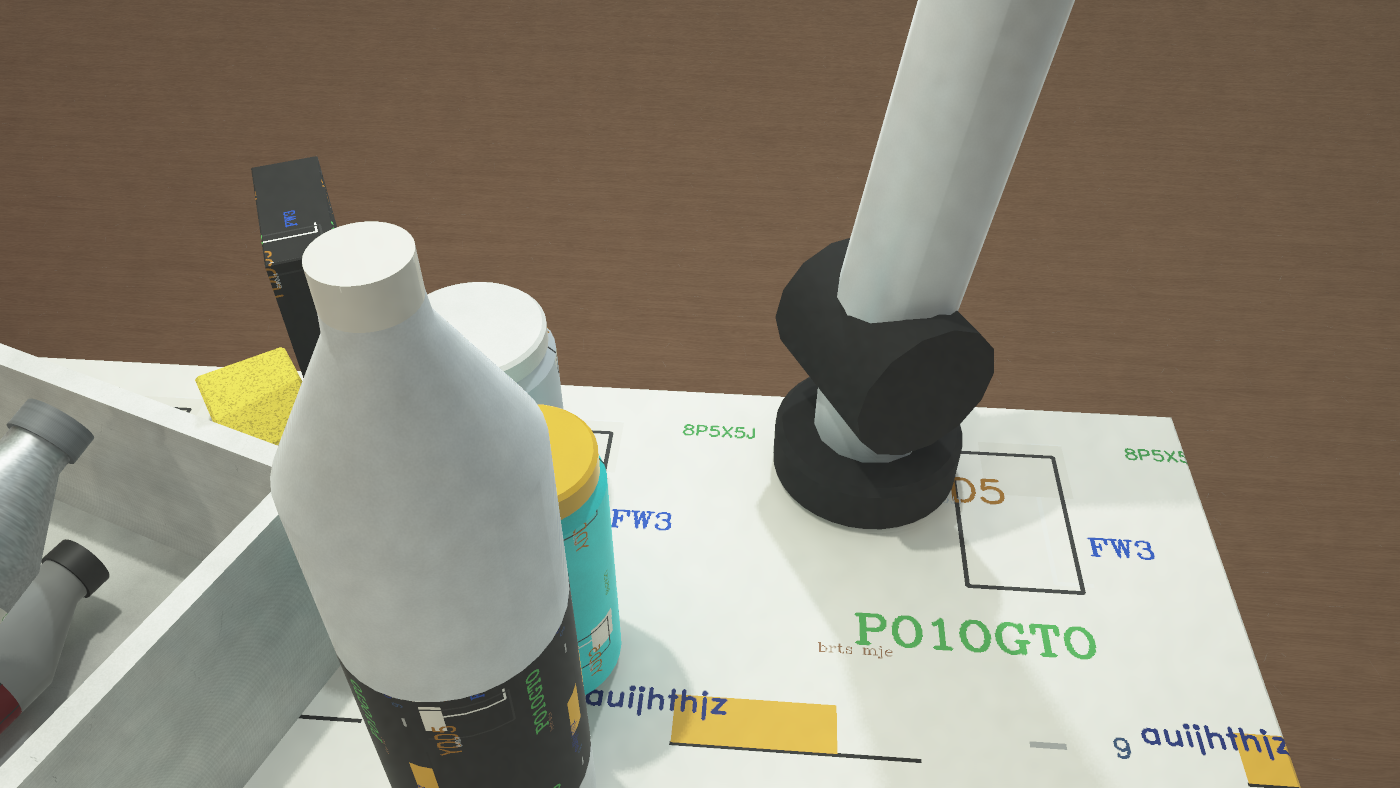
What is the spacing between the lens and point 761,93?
7.466 ft

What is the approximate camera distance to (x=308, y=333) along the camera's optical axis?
0.537m

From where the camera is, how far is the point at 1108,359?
1.650 meters

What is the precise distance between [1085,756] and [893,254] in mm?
261

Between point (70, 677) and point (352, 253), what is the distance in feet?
1.271

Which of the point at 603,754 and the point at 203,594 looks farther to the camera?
the point at 603,754

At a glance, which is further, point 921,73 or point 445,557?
point 921,73

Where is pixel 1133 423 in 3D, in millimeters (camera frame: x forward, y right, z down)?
(683, 278, 19)

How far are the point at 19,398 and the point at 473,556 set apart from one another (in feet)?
1.242

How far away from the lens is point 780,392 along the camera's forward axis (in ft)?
5.233

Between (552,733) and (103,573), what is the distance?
0.953ft

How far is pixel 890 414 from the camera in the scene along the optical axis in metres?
0.557

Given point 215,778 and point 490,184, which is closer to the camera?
point 215,778

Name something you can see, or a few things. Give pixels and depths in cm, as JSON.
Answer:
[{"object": "bottle", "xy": [431, 532], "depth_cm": 31.1}]

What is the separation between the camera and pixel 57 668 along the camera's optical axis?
0.548 metres

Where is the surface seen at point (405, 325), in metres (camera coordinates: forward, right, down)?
(0.294, -0.081, -0.019)

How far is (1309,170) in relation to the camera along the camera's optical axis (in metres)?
2.052

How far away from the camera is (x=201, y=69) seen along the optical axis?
2.354 m
